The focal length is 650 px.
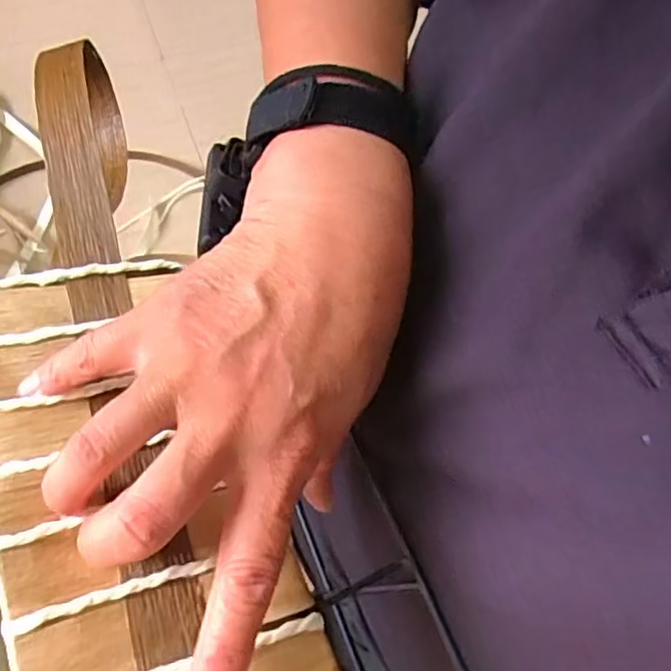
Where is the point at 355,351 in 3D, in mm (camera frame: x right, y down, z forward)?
(5, 4, 226)

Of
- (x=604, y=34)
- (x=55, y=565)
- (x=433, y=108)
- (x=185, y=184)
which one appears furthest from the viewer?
(x=185, y=184)

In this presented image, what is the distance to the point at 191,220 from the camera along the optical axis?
1.019m

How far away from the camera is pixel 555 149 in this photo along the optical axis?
219 millimetres

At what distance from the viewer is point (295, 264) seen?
0.219m

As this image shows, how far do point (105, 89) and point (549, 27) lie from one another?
0.271 m

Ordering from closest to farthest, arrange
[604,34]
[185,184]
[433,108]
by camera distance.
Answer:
[604,34], [433,108], [185,184]

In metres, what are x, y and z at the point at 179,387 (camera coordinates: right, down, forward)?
(-0.051, 0.016, 0.210)

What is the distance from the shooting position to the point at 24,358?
25.2 cm

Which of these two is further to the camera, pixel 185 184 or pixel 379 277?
pixel 185 184

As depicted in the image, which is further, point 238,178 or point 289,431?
point 238,178

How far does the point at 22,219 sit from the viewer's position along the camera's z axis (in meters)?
0.965

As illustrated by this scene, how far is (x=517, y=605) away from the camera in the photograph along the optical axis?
0.765ft

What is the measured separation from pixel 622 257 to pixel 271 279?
108 millimetres

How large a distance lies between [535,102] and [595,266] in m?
0.061

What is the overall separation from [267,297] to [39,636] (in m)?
0.134

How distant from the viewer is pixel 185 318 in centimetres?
21.7

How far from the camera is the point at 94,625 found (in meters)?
0.227

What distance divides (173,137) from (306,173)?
2.944 feet

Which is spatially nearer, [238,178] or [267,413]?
[267,413]

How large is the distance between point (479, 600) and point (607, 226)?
134mm

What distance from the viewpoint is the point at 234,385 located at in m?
0.210

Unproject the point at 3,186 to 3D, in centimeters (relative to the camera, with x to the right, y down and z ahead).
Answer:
(-53.9, -24.1, 97.3)
